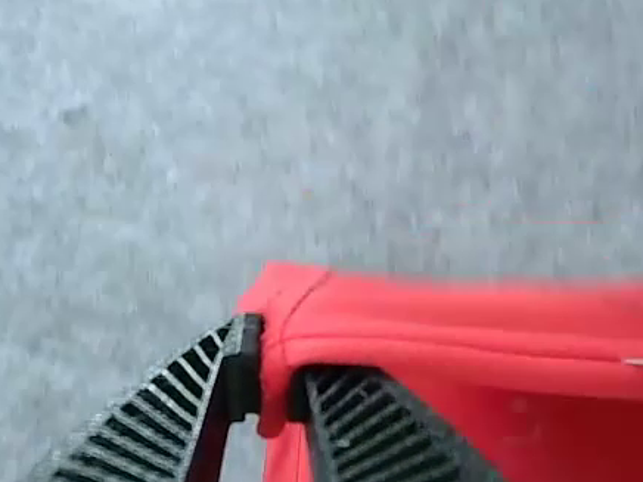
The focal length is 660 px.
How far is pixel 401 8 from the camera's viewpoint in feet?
0.981

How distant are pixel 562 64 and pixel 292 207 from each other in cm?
12.7

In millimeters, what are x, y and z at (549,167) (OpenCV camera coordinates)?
(87, -28, 256)

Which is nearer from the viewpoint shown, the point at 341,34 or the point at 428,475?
the point at 428,475

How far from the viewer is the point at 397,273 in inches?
9.69

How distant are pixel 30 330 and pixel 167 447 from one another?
0.186 m

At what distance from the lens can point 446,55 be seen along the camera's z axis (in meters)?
0.285

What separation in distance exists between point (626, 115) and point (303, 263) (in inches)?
5.45

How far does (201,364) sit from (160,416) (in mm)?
17

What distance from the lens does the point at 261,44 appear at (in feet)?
0.984

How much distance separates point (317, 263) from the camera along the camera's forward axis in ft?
0.826

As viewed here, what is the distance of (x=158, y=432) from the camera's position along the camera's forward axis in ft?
0.315

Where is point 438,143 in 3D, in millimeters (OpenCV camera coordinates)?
(47, -39, 267)

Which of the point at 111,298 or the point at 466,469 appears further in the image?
the point at 111,298

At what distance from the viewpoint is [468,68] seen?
11.05 inches

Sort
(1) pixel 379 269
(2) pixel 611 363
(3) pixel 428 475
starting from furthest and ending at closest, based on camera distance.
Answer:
1. (1) pixel 379 269
2. (2) pixel 611 363
3. (3) pixel 428 475

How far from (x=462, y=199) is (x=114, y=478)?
0.633 ft

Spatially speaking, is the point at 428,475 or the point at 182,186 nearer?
the point at 428,475

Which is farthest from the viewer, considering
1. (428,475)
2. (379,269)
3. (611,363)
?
(379,269)

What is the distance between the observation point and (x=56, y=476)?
3.35 inches

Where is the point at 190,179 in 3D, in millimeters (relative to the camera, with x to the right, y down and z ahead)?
(-54, -26, 275)

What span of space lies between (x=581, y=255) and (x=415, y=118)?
8.5 centimetres

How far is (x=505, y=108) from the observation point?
10.64 inches
